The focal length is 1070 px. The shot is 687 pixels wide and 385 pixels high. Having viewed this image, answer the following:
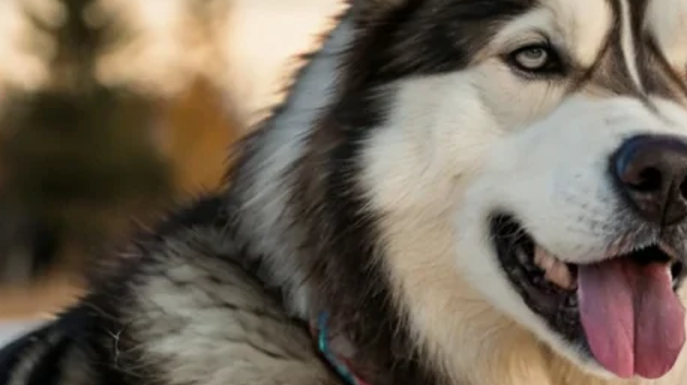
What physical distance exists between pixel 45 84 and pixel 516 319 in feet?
93.1

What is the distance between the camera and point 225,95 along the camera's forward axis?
40526mm

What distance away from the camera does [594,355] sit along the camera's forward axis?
2.24 meters

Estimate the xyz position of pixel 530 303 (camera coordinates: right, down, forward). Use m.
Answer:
(0.41, 0.24, 2.32)

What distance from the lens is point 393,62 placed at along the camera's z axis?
252 cm

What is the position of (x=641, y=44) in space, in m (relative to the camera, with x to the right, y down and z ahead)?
(0.71, -0.35, 2.51)

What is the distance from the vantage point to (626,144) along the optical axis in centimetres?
218

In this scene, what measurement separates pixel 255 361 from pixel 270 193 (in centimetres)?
41

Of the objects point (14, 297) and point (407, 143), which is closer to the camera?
point (407, 143)

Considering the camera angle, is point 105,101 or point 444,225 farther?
point 105,101

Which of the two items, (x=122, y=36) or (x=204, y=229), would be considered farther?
(x=122, y=36)

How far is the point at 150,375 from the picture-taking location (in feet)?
8.10

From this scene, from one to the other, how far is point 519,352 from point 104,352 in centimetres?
100

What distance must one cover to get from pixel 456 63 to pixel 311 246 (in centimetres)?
53

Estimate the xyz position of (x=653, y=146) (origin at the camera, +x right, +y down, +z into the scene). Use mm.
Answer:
(631, -95, 2146)

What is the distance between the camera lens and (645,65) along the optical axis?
2.49m

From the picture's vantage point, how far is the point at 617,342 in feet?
7.37

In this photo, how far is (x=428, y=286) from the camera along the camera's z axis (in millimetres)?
2410

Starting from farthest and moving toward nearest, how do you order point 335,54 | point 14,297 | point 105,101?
point 105,101, point 14,297, point 335,54

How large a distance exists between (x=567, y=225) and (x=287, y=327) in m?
0.72

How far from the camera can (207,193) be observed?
3.07 m

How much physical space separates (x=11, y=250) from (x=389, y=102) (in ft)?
114

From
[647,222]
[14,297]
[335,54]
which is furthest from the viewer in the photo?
[14,297]
